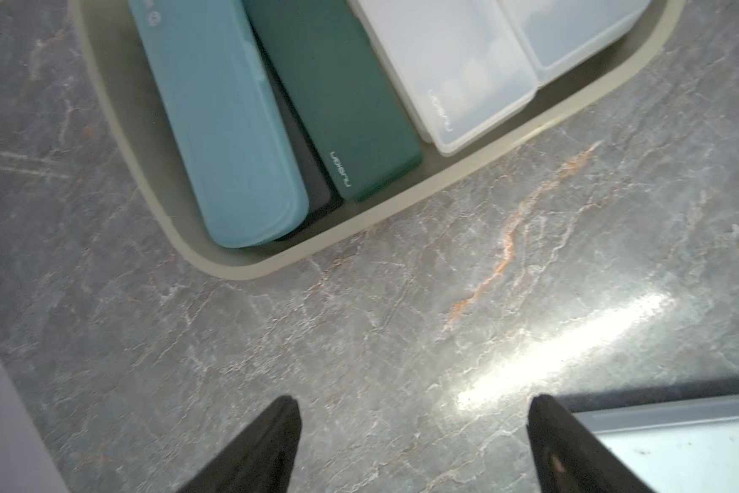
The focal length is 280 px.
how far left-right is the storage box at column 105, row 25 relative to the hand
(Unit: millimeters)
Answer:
215 to the left
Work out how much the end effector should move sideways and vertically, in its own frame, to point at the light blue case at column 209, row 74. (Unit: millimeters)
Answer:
139 to the left, 101 up
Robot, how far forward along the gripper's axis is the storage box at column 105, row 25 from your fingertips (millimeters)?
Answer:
185
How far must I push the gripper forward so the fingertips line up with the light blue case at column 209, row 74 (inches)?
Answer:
6.6
